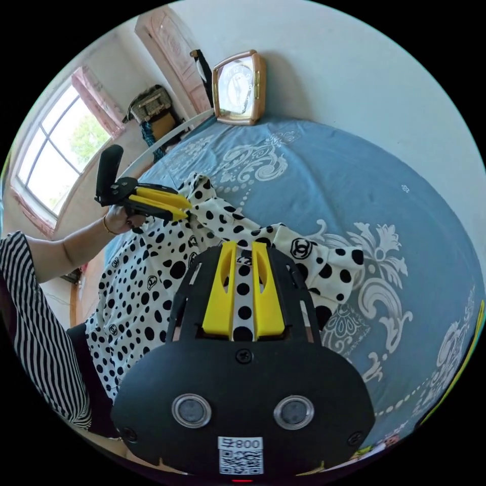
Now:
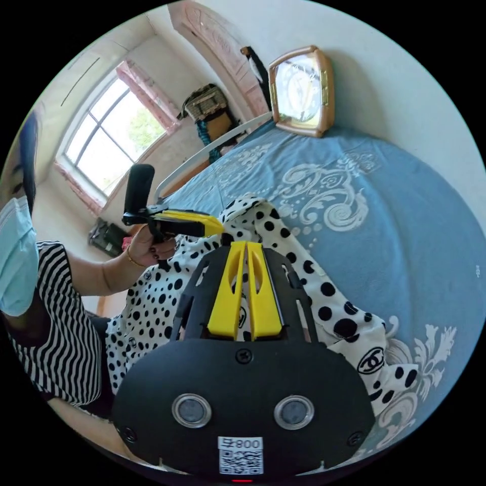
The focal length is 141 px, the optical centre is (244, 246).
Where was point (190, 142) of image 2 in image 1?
[133, 145]
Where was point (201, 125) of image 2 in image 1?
[146, 126]
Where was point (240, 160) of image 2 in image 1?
[187, 152]
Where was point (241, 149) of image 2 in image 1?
[186, 143]
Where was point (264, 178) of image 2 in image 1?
[208, 160]
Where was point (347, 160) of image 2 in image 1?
[273, 137]
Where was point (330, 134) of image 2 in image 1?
[261, 122]
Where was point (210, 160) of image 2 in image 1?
[155, 160]
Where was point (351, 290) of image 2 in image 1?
[280, 211]
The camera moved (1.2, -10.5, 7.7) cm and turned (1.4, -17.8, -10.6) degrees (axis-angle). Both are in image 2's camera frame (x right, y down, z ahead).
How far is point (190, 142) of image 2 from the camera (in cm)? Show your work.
In image 1: (133, 145)
Lens distortion: too large to triangulate
Depth ≈ 227.4 cm
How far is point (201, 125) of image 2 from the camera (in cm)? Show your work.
In image 1: (146, 126)
Lens distortion: too large to triangulate
Depth ≈ 161.0 cm
